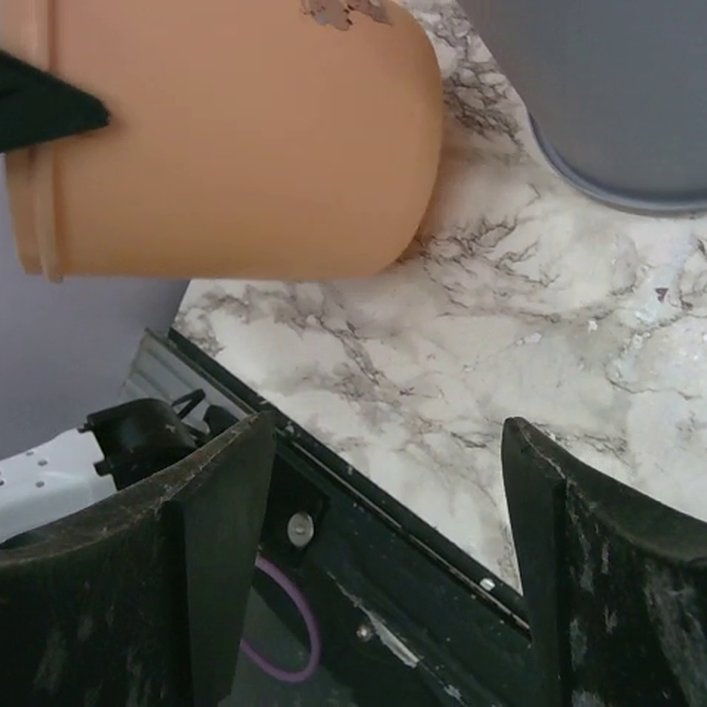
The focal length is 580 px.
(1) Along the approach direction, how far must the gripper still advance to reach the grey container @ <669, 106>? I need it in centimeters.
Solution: Around 19.3 cm forward.
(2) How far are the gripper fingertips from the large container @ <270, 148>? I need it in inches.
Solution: Approximately 9.5 in.
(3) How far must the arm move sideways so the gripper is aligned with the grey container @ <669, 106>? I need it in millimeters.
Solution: I'd say 135 mm right.
